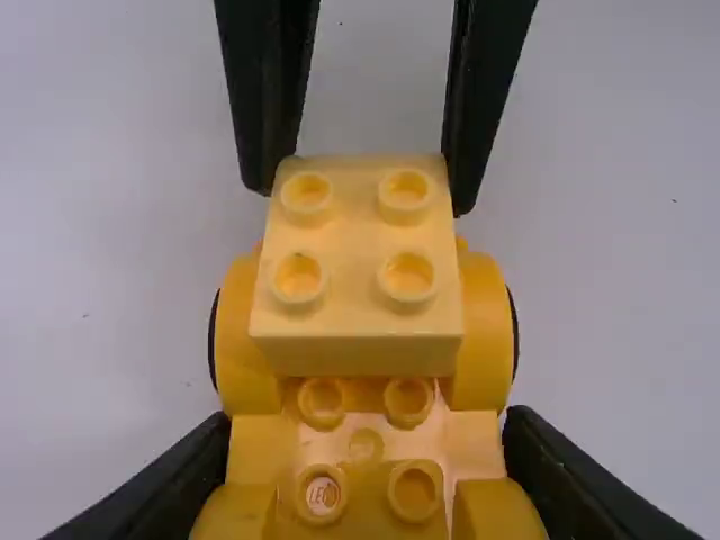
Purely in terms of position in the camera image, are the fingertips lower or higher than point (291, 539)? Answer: Higher.
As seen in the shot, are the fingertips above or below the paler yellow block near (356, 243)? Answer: Below.
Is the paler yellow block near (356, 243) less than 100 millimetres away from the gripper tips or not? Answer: Yep.
